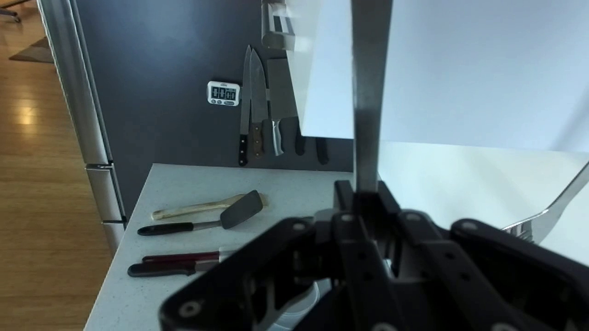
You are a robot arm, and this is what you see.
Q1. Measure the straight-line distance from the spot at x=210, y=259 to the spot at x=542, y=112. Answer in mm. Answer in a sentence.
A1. The straight-line distance between the spot at x=210, y=259 and the spot at x=542, y=112 is 673 mm.

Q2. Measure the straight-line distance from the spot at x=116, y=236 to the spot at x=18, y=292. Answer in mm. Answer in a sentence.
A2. The straight-line distance between the spot at x=116, y=236 and the spot at x=18, y=292 is 573 mm.

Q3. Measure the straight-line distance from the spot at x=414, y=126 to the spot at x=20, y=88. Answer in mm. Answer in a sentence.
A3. The straight-line distance between the spot at x=414, y=126 and the spot at x=20, y=88 is 3652 mm.

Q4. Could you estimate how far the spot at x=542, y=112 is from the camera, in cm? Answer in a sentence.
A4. The camera sees the spot at x=542, y=112 at a depth of 28.9 cm.

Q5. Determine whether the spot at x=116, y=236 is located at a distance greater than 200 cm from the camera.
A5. No.

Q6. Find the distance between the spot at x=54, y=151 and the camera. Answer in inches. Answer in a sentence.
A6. Seen from the camera, the spot at x=54, y=151 lies at a depth of 88.8 in.

